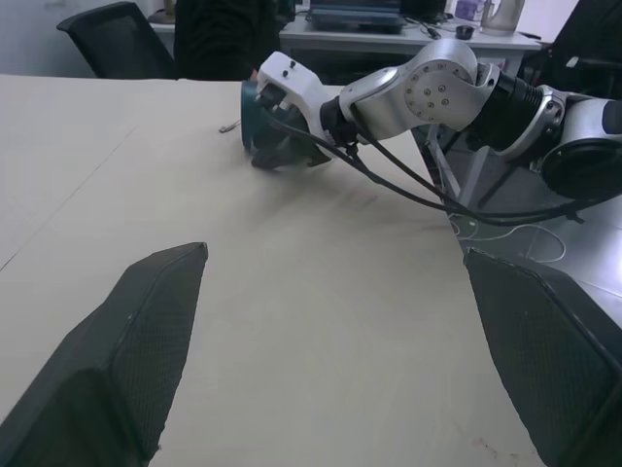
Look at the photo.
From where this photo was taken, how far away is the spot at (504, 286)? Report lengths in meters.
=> 0.084 m.
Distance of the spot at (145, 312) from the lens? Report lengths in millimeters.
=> 66 mm.
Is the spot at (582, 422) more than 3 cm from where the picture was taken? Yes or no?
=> Yes.
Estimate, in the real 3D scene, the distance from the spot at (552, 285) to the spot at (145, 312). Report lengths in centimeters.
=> 7.4 cm.
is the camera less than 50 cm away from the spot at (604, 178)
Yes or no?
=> Yes.
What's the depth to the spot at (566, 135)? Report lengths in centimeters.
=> 31.6 cm.
